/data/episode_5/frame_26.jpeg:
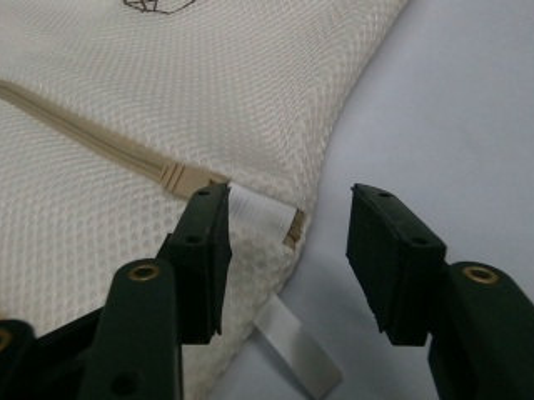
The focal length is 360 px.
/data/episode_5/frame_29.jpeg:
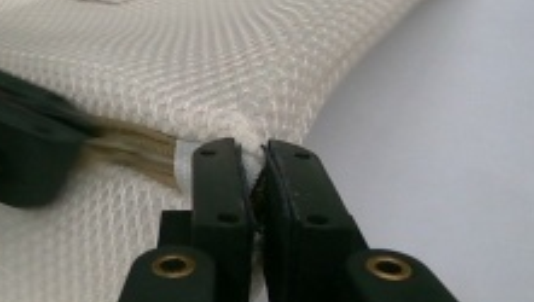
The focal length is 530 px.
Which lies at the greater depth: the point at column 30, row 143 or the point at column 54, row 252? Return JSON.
{"estimate": "point at column 54, row 252"}

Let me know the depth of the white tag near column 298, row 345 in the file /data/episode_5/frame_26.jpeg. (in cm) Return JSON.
{"estimate_cm": 11.5}

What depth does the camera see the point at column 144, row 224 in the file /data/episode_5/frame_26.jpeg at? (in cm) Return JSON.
{"estimate_cm": 11.7}

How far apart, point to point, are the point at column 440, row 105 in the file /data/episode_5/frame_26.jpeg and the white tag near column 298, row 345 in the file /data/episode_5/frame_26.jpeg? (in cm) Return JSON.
{"estimate_cm": 11.1}

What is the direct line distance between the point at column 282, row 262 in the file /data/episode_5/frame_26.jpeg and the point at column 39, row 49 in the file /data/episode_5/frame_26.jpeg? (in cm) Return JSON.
{"estimate_cm": 19.4}

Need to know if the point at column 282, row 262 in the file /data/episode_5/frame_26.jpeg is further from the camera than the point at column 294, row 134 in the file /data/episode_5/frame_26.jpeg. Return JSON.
{"estimate": false}

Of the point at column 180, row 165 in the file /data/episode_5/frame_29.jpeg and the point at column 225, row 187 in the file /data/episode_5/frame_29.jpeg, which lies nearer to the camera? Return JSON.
{"estimate": "point at column 225, row 187 in the file /data/episode_5/frame_29.jpeg"}

